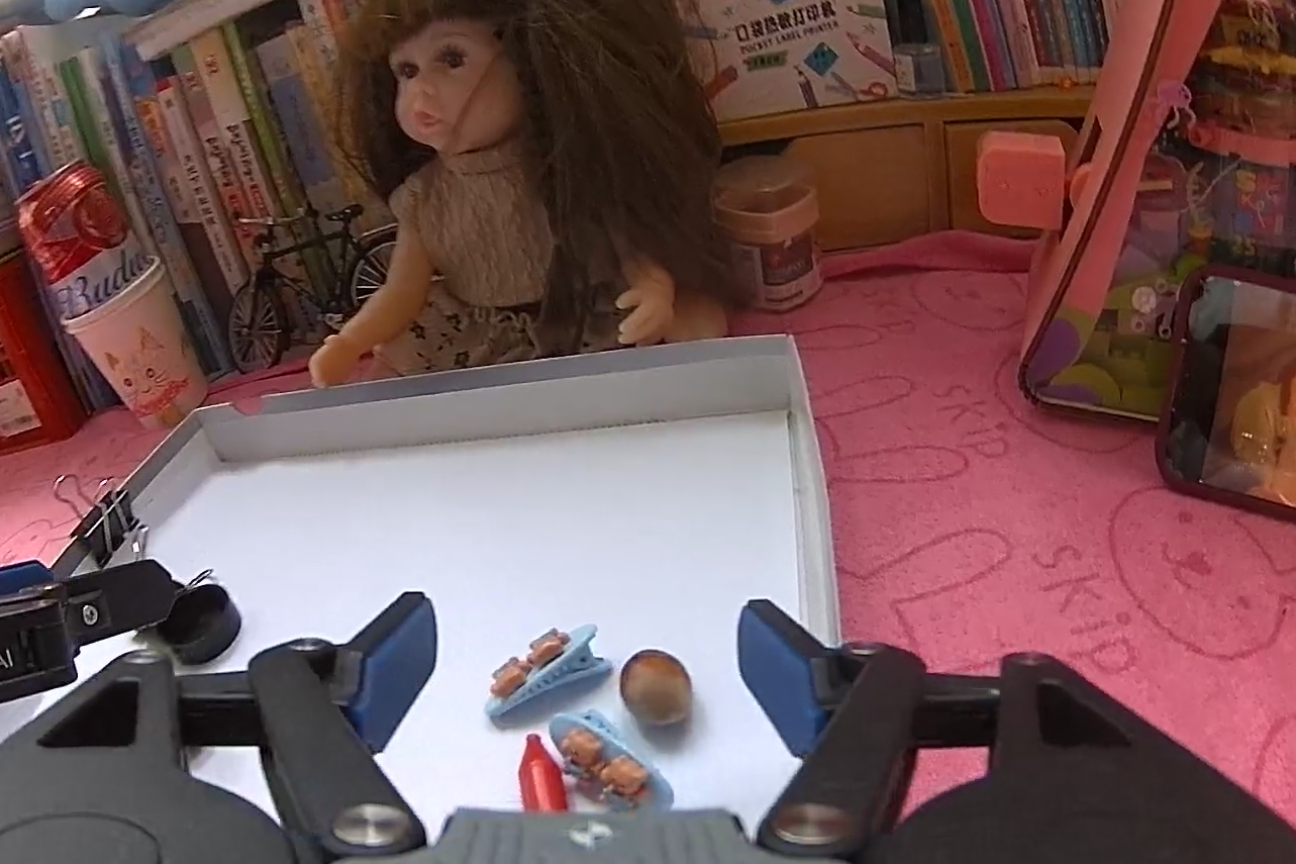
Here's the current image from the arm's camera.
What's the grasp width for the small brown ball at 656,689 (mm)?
roughly 19 mm

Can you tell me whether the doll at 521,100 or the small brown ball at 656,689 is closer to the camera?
the small brown ball

